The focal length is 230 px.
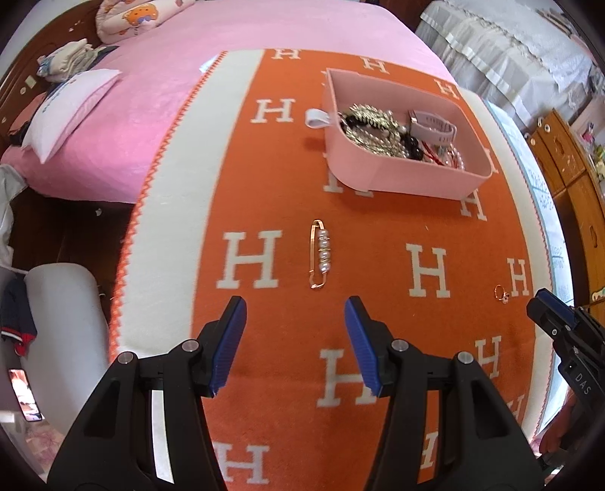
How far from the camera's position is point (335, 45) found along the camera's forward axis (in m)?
0.564

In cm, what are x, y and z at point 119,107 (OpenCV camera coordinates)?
(-49.7, -36.6, 42.9)

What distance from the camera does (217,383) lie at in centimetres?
6.7

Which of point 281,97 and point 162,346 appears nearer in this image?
point 162,346

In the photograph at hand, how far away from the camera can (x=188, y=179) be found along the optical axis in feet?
0.646

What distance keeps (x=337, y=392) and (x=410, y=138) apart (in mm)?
244

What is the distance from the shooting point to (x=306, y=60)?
0.290m

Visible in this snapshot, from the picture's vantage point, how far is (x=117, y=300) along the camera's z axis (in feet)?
0.495

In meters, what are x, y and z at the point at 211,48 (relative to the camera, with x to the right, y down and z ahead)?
(-0.284, -0.632, 0.543)

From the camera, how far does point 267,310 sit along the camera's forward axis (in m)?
0.160

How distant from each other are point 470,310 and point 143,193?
0.331 meters

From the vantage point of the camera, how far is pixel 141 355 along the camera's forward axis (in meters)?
0.138

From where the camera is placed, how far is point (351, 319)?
0.339 ft

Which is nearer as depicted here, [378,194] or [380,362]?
[380,362]

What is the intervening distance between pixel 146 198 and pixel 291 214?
141mm

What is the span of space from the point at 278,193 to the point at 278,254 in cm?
5.4

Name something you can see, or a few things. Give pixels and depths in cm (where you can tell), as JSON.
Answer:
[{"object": "floor", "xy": [57, 227]}, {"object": "wooden dresser", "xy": [567, 170]}, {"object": "pink bed", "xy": [170, 94], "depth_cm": 44.0}, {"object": "pink tray", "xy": [408, 180], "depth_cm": 18.1}, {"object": "small gold ring", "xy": [502, 293]}, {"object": "orange H-pattern blanket", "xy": [287, 189], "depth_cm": 19.7}]

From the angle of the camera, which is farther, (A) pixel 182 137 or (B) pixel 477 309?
(A) pixel 182 137
